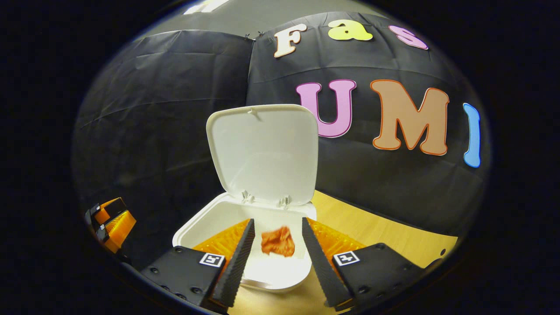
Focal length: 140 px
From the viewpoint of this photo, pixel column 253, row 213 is 0.26 m away.
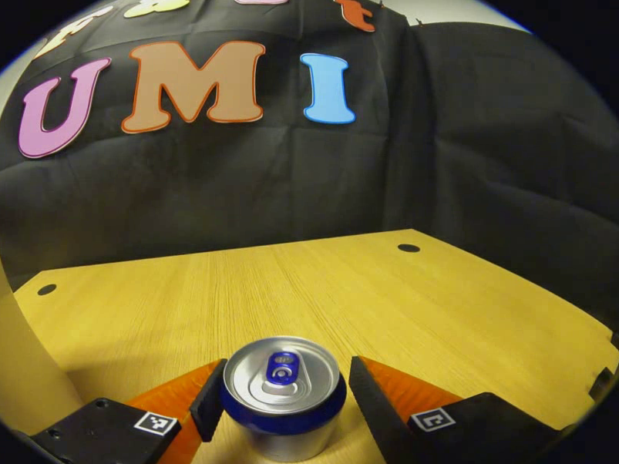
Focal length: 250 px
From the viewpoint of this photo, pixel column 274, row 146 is 0.55 m away.
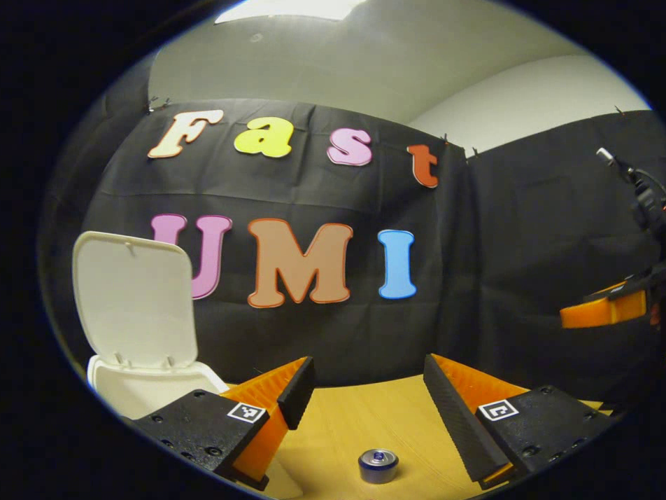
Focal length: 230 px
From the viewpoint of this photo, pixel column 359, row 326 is 0.69 m away.
